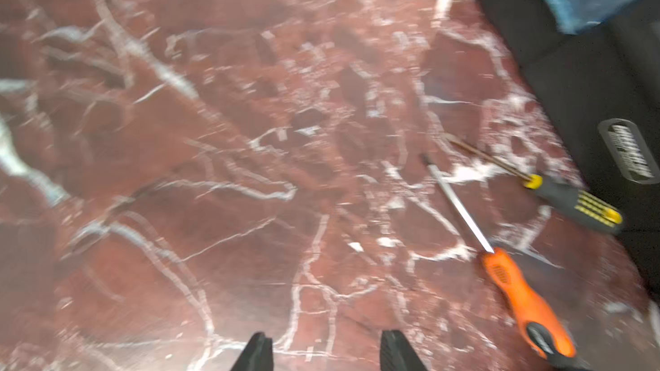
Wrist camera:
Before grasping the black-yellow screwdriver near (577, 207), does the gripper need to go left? nope
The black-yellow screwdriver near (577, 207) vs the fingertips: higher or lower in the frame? higher
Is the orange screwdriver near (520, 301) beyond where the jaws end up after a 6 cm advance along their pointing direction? yep
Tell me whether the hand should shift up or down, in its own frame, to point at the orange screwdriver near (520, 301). down
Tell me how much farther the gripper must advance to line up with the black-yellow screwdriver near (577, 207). approx. 17.3 cm
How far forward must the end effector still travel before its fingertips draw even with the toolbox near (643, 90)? approx. 17.2 cm
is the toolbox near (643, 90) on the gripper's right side yep
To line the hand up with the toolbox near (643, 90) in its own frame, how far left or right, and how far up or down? right 24.5 cm, up 3.5 cm
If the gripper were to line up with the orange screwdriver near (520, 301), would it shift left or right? right
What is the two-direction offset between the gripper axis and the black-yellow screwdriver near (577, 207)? right 23.3 cm, down 6.6 cm
